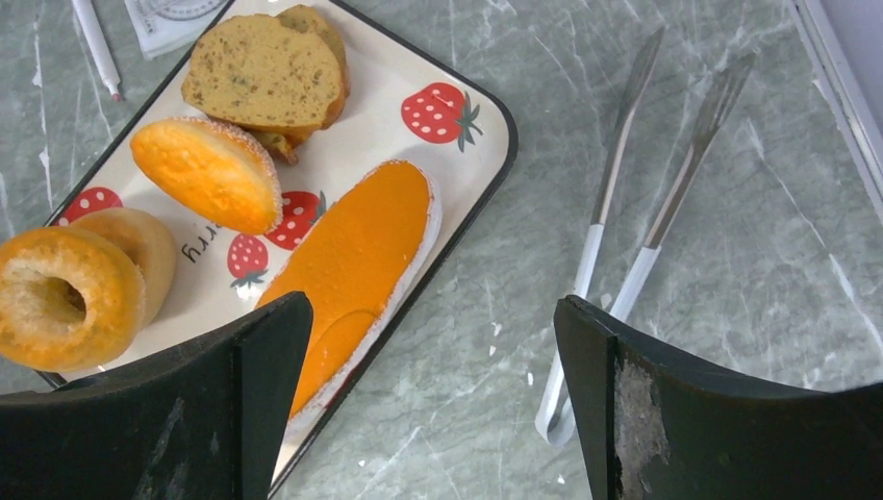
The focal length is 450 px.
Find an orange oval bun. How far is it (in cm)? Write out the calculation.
Location: (208, 172)
Opposite edges: (146, 125), (283, 212)
Size in pixels = √((283 - 146)² + (212 - 125)²) = 162 px
Real size ≈ 10.7 cm
Distance from the camera = focal length · real size / size in pixels = 450 · 10.7 / 162 = 29.7 cm
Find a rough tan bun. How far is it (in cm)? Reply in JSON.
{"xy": [266, 73], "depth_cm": 30.7}
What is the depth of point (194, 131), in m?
0.293
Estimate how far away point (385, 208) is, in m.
0.290
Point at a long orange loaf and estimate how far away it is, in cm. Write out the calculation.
Location: (354, 255)
Opposite edges: (296, 250), (381, 312)
Size in pixels = √((381 - 296)² + (312 - 250)²) = 105 px
Real size ≈ 6.7 cm
Distance from the camera = focal length · real size / size in pixels = 450 · 6.7 / 105 = 28.7 cm
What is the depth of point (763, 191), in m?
0.317
